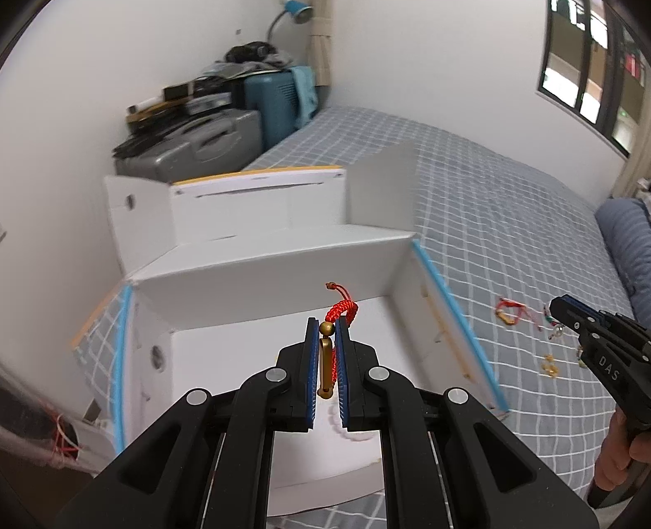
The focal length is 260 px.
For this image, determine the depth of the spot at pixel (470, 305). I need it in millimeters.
382 mm from the camera.

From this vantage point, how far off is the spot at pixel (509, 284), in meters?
Looks like 0.43 m.

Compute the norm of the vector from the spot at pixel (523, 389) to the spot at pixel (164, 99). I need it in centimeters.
Just about 106 cm.

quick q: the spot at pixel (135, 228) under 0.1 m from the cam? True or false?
False

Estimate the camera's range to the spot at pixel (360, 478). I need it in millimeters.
208 mm.

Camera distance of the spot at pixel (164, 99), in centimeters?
Looks like 52 cm.

